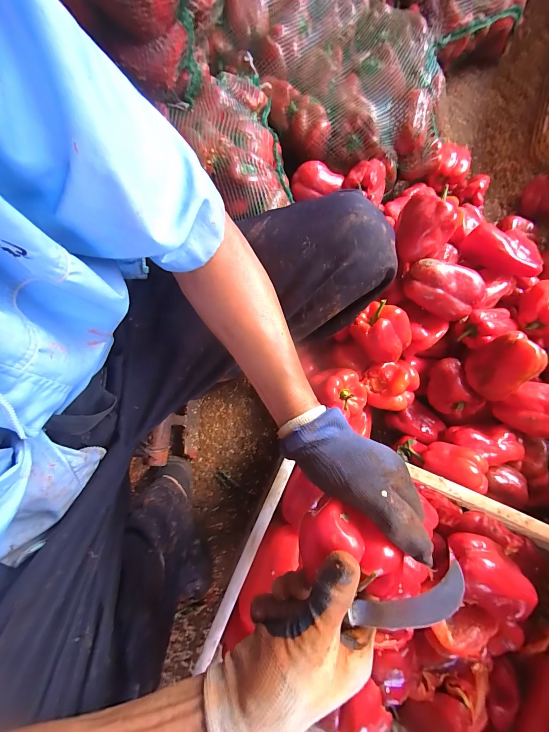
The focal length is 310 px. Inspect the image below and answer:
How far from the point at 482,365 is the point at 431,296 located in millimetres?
149

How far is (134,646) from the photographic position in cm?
31.9

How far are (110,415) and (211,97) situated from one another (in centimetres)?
60.6

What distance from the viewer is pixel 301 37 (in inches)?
28.73

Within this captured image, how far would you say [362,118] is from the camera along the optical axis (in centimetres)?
63.2

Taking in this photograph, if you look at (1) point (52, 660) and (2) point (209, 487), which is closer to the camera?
(1) point (52, 660)

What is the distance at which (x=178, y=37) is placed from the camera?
47.3cm

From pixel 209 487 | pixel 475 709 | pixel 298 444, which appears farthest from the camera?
pixel 209 487

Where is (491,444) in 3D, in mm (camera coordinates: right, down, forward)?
(383, 139, 540)

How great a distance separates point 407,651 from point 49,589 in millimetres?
421

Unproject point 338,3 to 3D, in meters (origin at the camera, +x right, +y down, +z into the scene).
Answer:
(0.154, -0.878, 0.739)

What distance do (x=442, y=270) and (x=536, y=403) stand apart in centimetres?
27.7

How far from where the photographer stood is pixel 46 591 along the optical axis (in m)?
0.303

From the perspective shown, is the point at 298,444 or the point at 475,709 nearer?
the point at 298,444

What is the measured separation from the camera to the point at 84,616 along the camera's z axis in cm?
31.0

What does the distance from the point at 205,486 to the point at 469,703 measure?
50.5 cm

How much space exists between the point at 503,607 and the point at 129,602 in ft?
1.519

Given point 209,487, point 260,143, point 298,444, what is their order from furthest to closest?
point 209,487, point 260,143, point 298,444

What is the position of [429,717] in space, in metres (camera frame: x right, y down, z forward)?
(0.202, 0.459, 0.398)

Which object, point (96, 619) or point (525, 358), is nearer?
point (96, 619)

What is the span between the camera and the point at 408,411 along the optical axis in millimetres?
602

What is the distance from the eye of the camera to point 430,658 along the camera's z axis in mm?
377

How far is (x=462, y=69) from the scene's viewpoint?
0.972 meters
